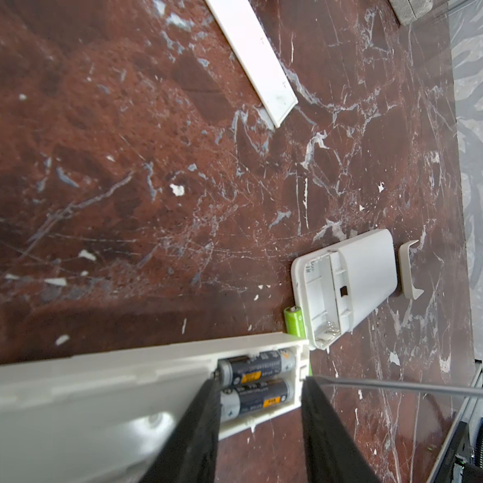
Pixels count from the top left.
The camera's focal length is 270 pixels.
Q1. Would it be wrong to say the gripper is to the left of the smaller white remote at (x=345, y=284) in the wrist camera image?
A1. No

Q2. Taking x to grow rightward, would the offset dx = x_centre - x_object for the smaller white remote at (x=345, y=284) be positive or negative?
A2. Negative

